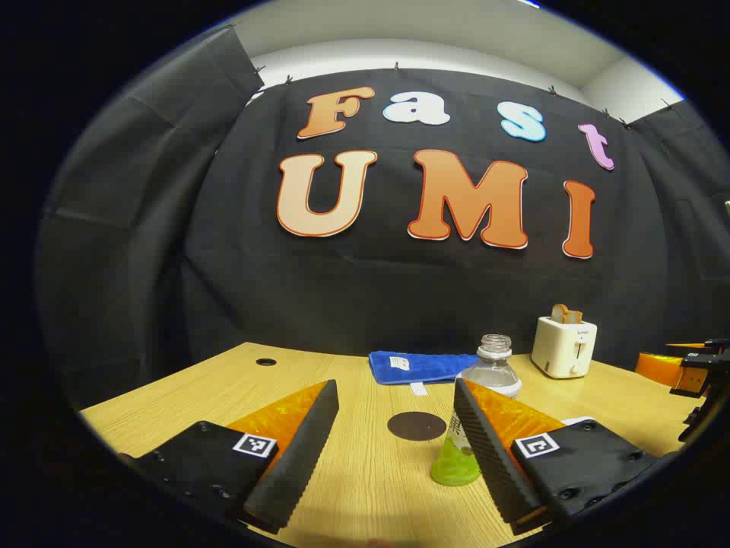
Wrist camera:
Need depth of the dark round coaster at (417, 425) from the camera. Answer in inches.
12.6 in
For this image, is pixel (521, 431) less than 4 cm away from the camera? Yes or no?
no
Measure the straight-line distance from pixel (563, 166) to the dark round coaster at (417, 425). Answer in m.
1.031 m
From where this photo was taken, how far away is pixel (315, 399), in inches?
4.8 in
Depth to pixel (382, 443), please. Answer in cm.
27.2 cm
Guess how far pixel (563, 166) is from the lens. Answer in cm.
59.3 cm
